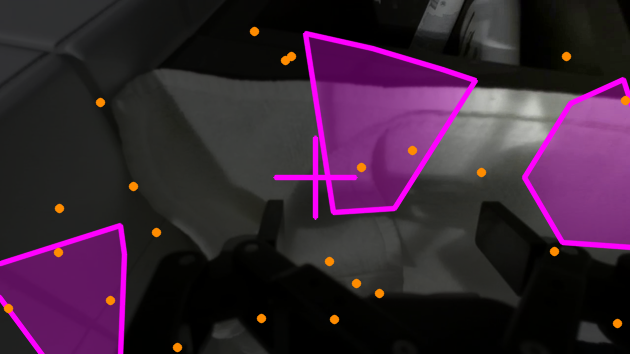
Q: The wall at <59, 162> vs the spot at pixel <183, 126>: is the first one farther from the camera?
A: Nope
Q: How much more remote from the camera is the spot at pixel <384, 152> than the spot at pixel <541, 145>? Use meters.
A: ~0.025 metres
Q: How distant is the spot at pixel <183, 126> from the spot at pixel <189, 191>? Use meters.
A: ~0.039 metres
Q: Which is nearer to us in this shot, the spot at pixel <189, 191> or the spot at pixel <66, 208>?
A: The spot at pixel <66, 208>
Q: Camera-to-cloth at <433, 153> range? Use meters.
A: ~0.157 metres
